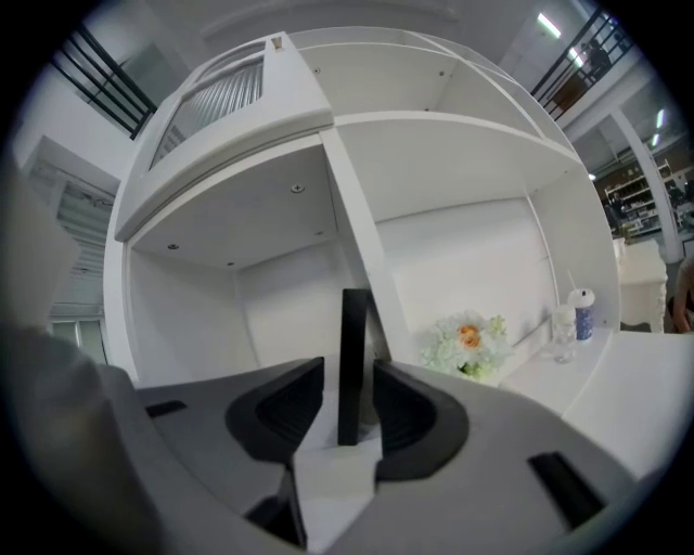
Estimate the camera's range to point [497, 309]. Tell me briefly.

Depth: 33.1 cm.

What depth would a depth sensor at the camera report for the white dividing panel at [363, 250]? Answer in a sentence.

That's 9.8 cm.

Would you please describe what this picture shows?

A fisheye view shows a gripper in front of a white shelving unit with open compartments, with flowers and a couple of drink containers on the right and an indoor space behind.

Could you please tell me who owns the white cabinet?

Sorry, I can't tell from the photo.

i need the depth for point [350, 222]
Answer in a sentence.

It's roughly 10.0 cm from the lens.

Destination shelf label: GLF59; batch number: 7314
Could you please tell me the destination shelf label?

The destination shelf label is GLF59.

quick q: point [495, 227] under 80 cm from the cam? Answer yes or no.

yes

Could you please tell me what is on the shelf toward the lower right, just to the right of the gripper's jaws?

It is a bunch of pale flowers with an orange bloom in the middle.

